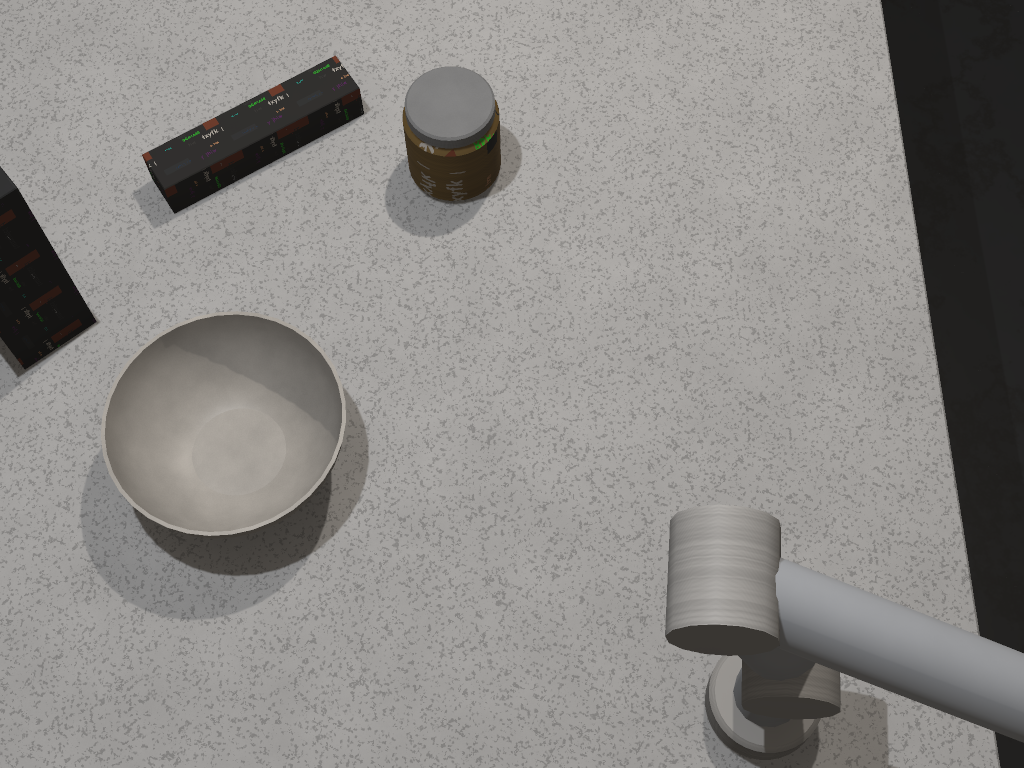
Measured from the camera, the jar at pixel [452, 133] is 1180mm away.
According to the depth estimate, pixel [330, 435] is 1135mm from the camera.
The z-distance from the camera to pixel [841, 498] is 1141mm.
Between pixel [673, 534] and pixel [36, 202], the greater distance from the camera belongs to pixel [36, 202].
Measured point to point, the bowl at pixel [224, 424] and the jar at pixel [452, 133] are 302mm apart.
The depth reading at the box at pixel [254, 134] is 1248mm.
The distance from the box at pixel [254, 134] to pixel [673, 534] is 612mm.
